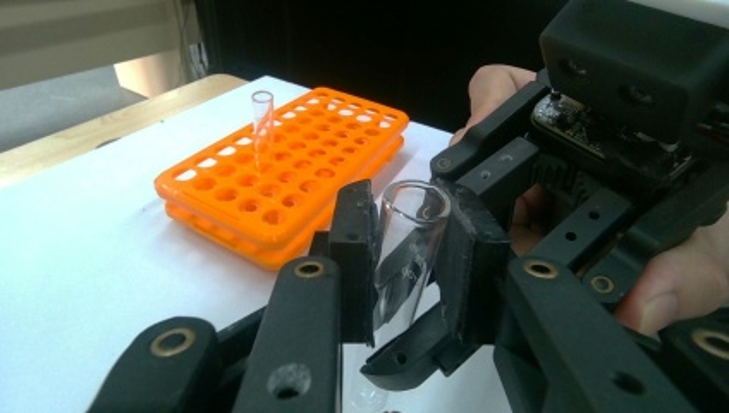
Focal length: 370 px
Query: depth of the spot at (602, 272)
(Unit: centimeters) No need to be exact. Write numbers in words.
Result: Ten centimetres.
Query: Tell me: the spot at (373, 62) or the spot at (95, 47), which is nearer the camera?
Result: The spot at (373, 62).
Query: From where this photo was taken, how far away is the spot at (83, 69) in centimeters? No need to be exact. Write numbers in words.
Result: One hundred thirty-nine centimetres.
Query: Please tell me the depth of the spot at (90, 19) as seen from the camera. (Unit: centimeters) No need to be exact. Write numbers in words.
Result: One hundred thirty-four centimetres.
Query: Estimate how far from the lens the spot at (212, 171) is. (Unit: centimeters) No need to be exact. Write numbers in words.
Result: Thirty centimetres.
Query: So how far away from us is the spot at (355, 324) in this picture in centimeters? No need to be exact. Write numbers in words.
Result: Eight centimetres.
